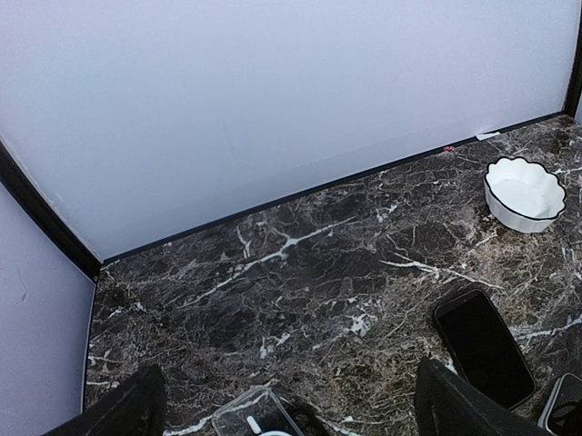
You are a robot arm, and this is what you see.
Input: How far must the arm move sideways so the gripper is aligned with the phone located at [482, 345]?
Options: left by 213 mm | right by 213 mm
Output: right by 213 mm
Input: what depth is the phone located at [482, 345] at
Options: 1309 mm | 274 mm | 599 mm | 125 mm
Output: 274 mm
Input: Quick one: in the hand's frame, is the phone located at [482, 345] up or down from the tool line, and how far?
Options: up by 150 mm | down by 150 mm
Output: down by 150 mm
